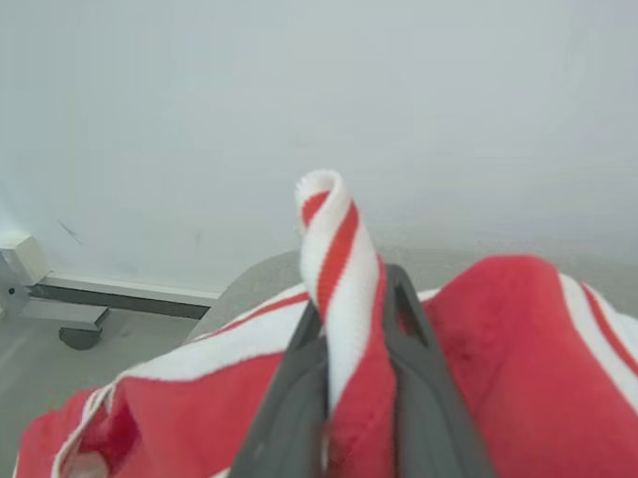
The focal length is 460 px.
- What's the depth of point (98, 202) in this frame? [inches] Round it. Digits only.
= 29
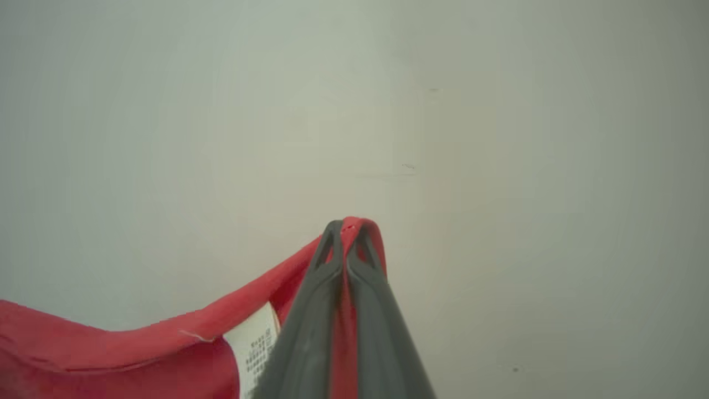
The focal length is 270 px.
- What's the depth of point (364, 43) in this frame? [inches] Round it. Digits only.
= 16
